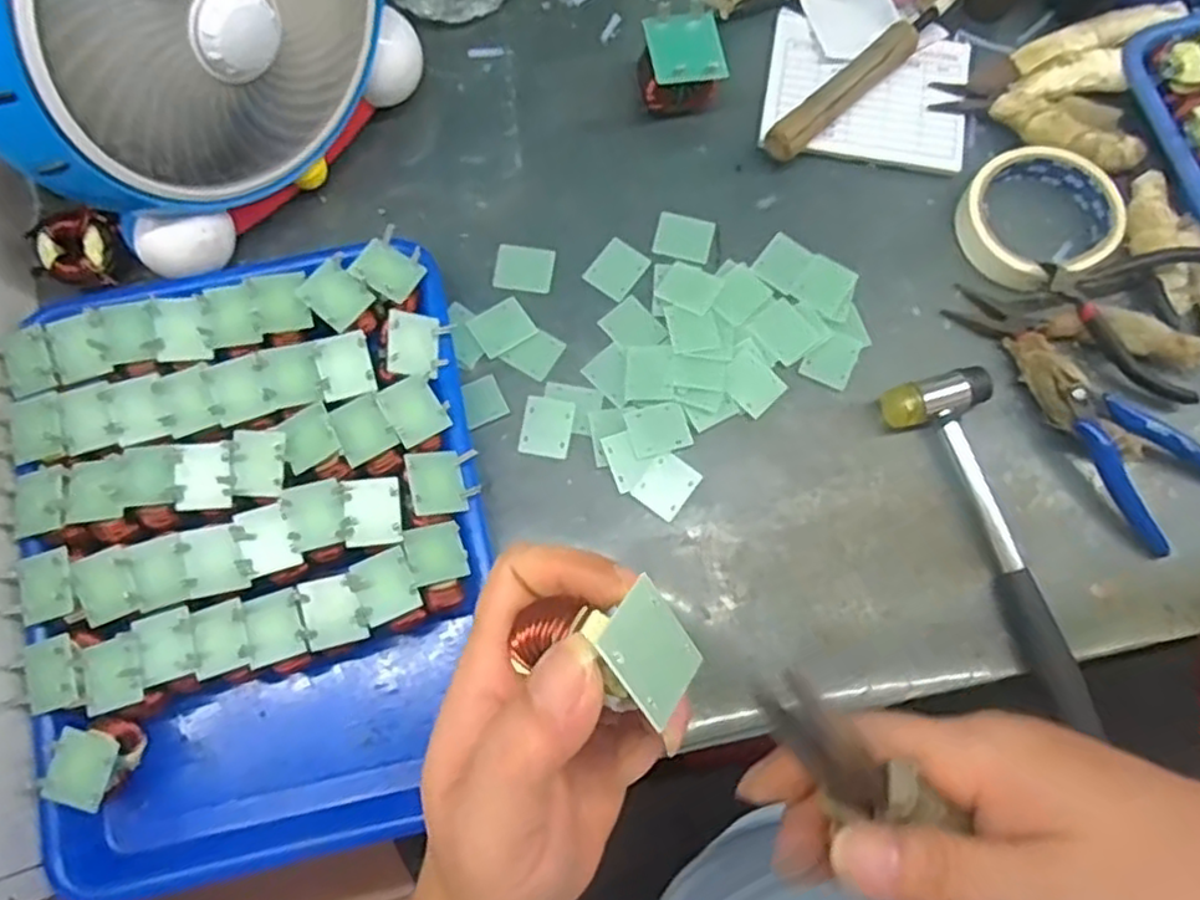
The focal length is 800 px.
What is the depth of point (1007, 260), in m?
0.49
